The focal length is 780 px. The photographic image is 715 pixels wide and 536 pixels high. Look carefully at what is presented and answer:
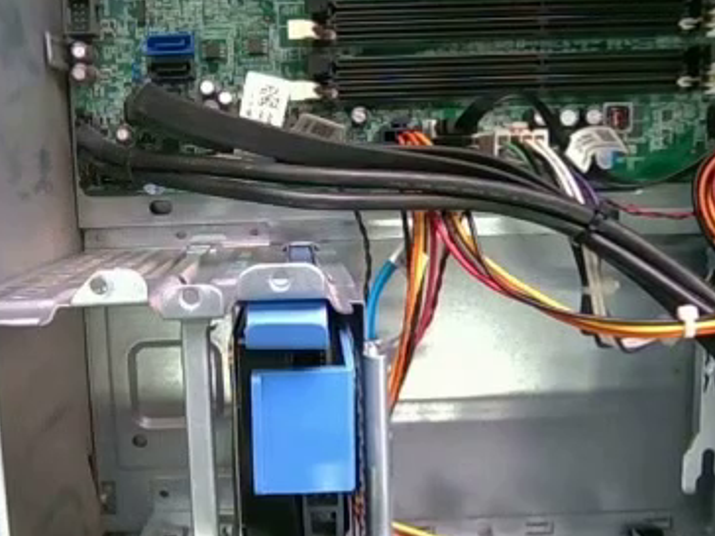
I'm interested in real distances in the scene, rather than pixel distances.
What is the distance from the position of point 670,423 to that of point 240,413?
0.234 m

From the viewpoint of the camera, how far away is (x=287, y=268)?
153 millimetres

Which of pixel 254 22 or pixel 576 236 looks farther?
pixel 254 22

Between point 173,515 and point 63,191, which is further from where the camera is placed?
point 173,515

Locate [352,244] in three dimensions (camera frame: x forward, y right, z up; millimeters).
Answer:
(299, -2, 9)

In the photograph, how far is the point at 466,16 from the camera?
0.285 meters

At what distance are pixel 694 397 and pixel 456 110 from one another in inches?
5.09

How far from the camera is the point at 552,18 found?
0.945 feet

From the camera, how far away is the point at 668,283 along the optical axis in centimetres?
23.2

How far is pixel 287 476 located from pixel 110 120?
0.172 meters

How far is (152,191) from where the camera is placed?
288mm

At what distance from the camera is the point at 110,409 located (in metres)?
0.306

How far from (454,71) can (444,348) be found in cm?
11.0

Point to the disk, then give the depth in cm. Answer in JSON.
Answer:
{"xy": [299, 428], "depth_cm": 15.8}

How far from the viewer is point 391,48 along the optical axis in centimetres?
28.5

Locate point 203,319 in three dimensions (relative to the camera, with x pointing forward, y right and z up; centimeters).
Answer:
(15.4, -3.1, -1.0)

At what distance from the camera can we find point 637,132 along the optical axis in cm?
30.0

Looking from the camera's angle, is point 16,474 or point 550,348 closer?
point 16,474
